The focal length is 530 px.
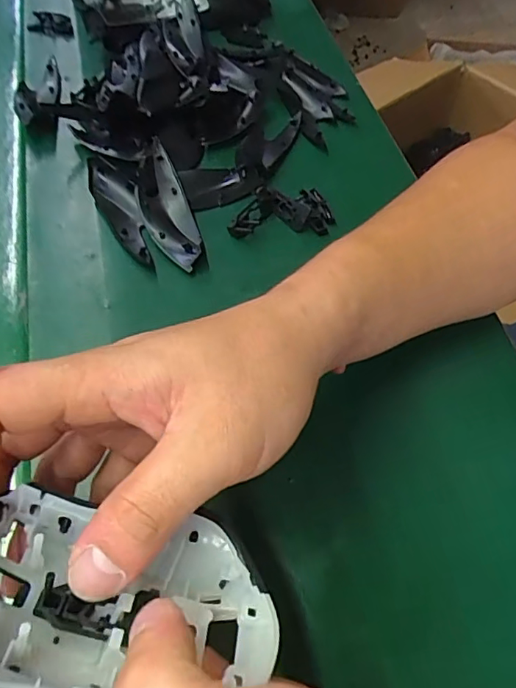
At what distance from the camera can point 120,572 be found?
6.98 inches

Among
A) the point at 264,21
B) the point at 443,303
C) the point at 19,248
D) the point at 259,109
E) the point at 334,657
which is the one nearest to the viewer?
the point at 334,657

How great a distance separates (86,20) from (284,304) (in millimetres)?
420

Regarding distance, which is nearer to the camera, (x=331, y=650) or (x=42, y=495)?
(x=42, y=495)

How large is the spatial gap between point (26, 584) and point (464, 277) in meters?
0.254

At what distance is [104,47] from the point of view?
45.4cm

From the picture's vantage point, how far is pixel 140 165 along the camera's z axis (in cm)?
38.4

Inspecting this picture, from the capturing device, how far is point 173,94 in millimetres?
411

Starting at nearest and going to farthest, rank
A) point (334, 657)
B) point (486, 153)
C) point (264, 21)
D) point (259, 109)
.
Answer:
1. point (334, 657)
2. point (486, 153)
3. point (259, 109)
4. point (264, 21)

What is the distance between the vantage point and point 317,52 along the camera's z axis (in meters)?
0.611

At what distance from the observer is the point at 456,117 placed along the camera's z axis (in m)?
1.058

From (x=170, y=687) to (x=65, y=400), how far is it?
0.094 meters

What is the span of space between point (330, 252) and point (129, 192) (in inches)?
7.18

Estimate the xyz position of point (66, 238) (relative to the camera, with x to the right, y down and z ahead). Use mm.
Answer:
(-131, -72, 364)

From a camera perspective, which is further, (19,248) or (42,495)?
(19,248)

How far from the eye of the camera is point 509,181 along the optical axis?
30.3 cm

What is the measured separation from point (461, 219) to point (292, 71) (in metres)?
0.257

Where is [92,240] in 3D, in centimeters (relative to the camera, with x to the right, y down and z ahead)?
(-11.2, -7.0, 36.0)

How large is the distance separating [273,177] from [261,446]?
0.886 ft

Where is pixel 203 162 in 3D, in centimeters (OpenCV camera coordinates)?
(-4.1, -13.8, 40.3)

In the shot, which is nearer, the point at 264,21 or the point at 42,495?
the point at 42,495

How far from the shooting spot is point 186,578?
21.3 centimetres

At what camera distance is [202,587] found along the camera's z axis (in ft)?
0.681
